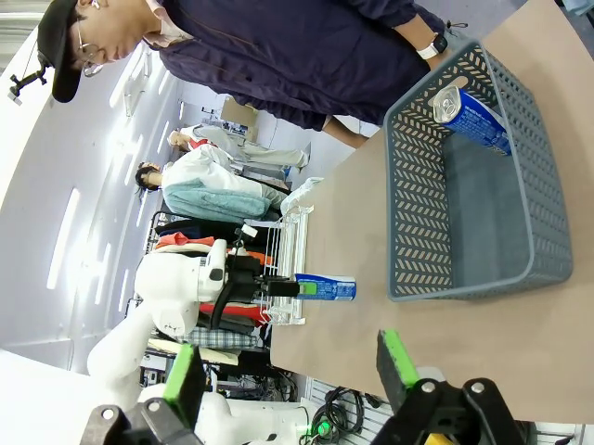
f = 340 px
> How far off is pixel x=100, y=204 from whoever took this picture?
around 338cm
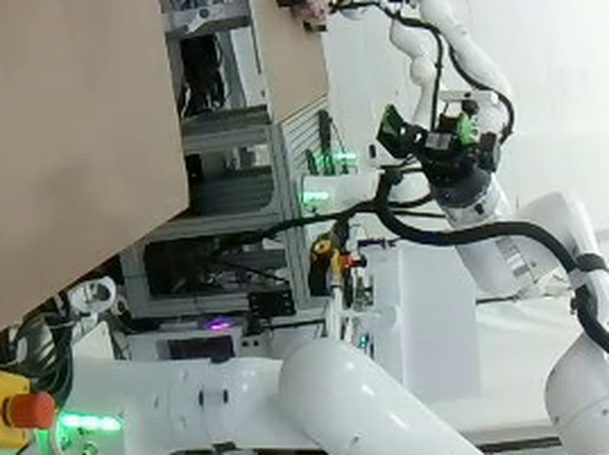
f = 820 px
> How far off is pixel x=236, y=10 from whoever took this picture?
around 251cm
